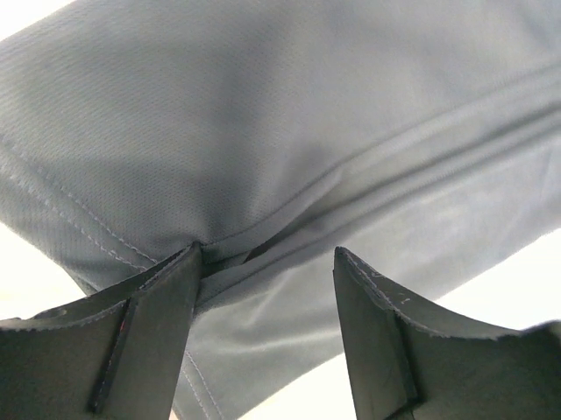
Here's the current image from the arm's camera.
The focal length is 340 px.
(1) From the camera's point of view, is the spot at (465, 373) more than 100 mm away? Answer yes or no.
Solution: no
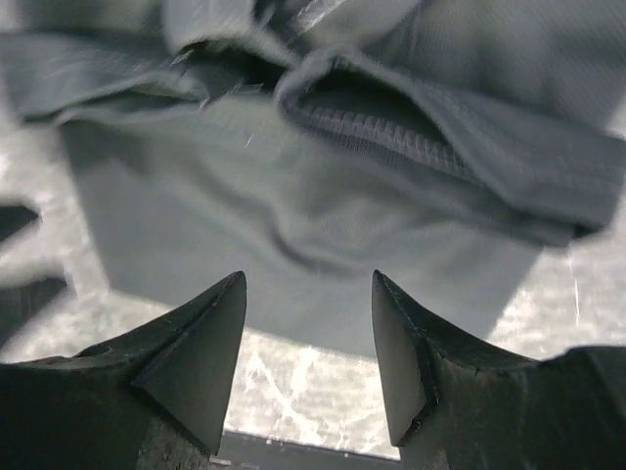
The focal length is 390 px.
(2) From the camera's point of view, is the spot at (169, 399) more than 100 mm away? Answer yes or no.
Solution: no
